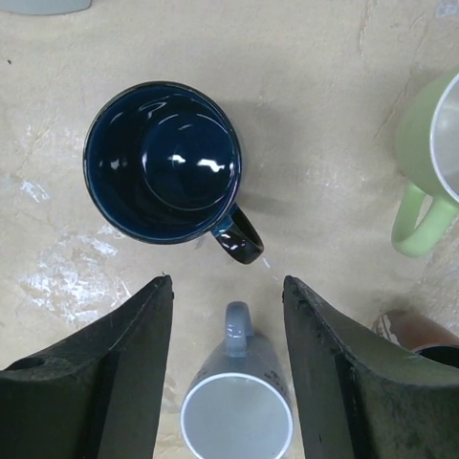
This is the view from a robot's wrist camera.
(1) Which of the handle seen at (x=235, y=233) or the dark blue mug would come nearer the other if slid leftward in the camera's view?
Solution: the handle
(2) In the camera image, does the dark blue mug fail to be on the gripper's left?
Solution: no
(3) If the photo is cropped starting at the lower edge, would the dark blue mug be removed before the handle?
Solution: no
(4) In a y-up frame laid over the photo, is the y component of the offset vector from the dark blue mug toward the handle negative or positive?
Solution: negative
